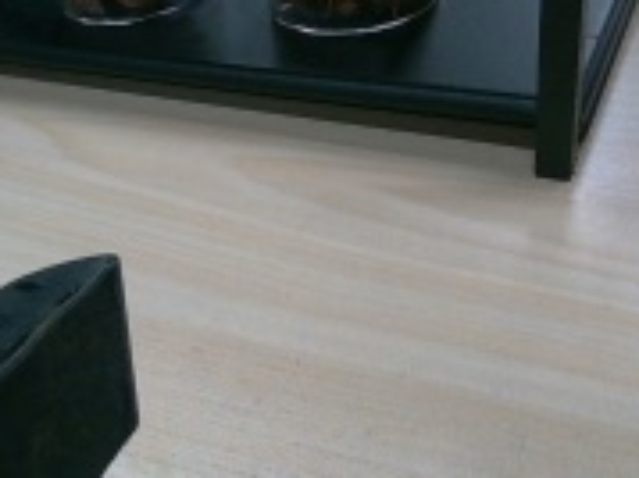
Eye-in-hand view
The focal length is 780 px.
Operator: depth check: pixel x=169, y=205 vs pixel x=201, y=12, which is farther
Tell me briefly.
Robot: Pixel x=201, y=12 is further.
Operator: Tell me how far into the scene pixel x=151, y=215 sits, measured from the camera. (in m) Tell me briefly.
Robot: Looks like 0.222 m.
Operator: How far into the scene is pixel x=373, y=354, counting from the camera? (in m) Tell me briefly.
Robot: Depth: 0.170 m.
Operator: Camera distance of pixel x=208, y=12? (in m) Tell me briefly.
Robot: Approximately 0.301 m.
Operator: please estimate depth for pixel x=5, y=41
(in m) Tell me briefly.
Robot: Depth: 0.291 m.
Operator: Can you tell how far pixel x=201, y=308 is from the camera? (in m) Tell me briefly.
Robot: Roughly 0.190 m from the viewpoint.
Operator: How far is pixel x=5, y=41 away from pixel x=373, y=354? (in m) Tell me briefly.
Robot: That's roughly 0.197 m.
